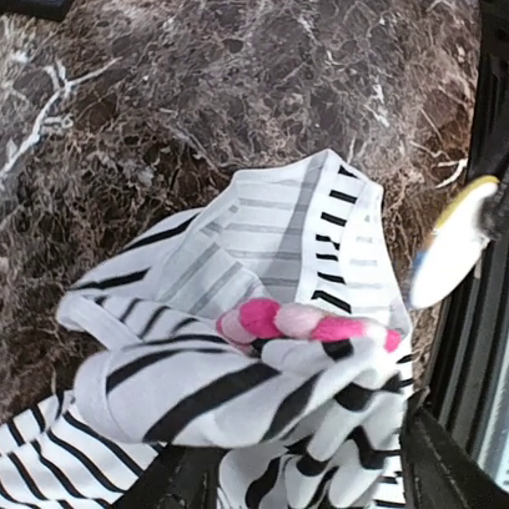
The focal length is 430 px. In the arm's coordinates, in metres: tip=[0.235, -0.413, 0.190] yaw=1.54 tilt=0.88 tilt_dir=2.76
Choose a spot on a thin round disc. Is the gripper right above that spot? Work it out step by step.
Thin round disc: pixel (455, 243)
Going straight down, the gripper lands at: (194, 396)
Error right in the image ≈ 0.037 m
Error up in the image ≈ 0.046 m
Image right, in the arm's axes = (cos(yaw), sin(yaw)) = (cos(1.54), sin(1.54)) = (0.031, 1.000)
Image up, in the arm's axes = (-sin(yaw), cos(yaw)) = (-1.000, 0.031)
Move = error right × image right + error up × image up = 0.037 × (0.031, 1.000) + 0.046 × (-1.000, 0.031) = (-0.045, 0.038) m
Target = tip + move = (0.235, -0.413) + (-0.045, 0.038) = (0.190, -0.375) m
Distance to move = √((-0.045)² + 0.038²) = 0.059 m
Lined up (within 0.02 m)? 0.059 ≥ 0.02, so no
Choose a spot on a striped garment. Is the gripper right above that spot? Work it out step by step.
Striped garment: pixel (253, 240)
Going straight down, the gripper lands at: (194, 396)
Error right in the image ≈ 0.033 m
Error up in the image ≈ 0.102 m
Image right, in the arm's axes = (cos(yaw), sin(yaw)) = (cos(1.54), sin(1.54)) = (0.031, 1.000)
Image up, in the arm's axes = (-sin(yaw), cos(yaw)) = (-1.000, 0.031)
Move = error right × image right + error up × image up = 0.033 × (0.031, 1.000) + 0.102 × (-1.000, 0.031) = (-0.101, 0.036) m
Target = tip + move = (0.235, -0.413) + (-0.101, 0.036) = (0.134, -0.377) m
Distance to move = √((-0.101)² + 0.036²) = 0.107 m
Lined up (within 0.02 m)? 0.107 ≥ 0.02, so no
